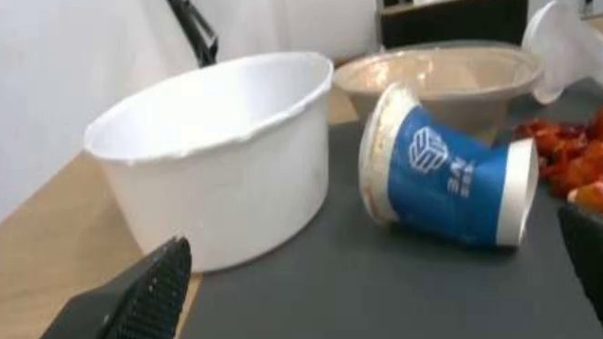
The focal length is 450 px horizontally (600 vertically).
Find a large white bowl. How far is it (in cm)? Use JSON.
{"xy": [214, 155], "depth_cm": 32.1}
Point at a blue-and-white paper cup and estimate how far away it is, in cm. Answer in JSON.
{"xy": [446, 185], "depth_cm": 30.9}
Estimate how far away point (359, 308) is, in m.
0.309
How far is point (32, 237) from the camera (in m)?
0.505
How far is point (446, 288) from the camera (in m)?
0.305
